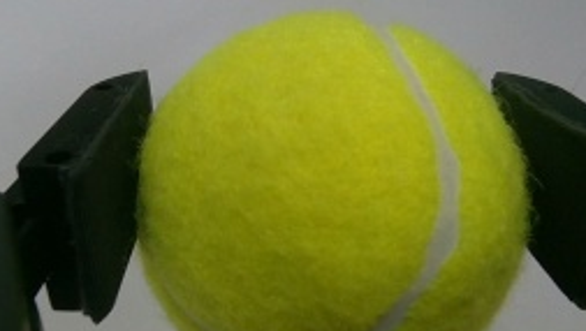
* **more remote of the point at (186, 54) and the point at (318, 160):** The point at (186, 54).
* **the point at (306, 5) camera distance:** 254 mm.
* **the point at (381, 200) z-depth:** 73 mm.
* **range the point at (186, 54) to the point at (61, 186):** 163 mm.
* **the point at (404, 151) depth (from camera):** 75 mm.
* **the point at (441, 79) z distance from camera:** 82 mm.
